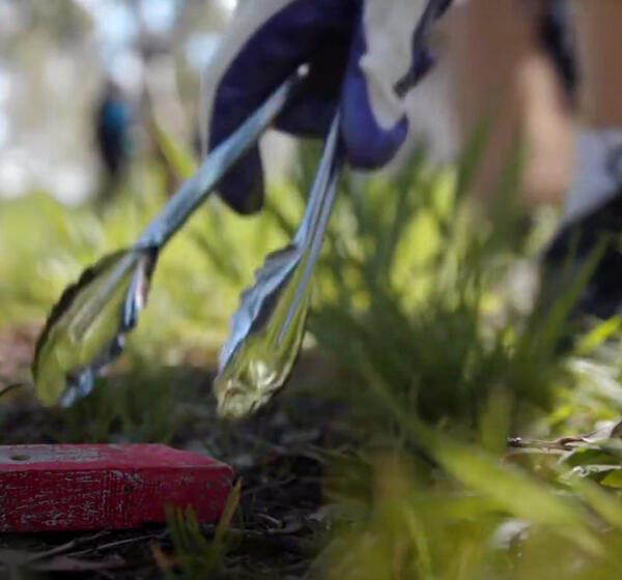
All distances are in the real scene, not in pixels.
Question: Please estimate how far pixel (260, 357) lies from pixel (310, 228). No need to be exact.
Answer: 8 cm

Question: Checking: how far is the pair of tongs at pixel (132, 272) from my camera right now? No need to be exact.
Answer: 82 cm

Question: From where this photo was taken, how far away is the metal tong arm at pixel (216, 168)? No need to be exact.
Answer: 86 cm

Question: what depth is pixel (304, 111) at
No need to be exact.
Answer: 89 cm

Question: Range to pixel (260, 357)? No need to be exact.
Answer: 76 cm

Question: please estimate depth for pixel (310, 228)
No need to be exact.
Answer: 81 cm

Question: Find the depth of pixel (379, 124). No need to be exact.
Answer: 82 cm

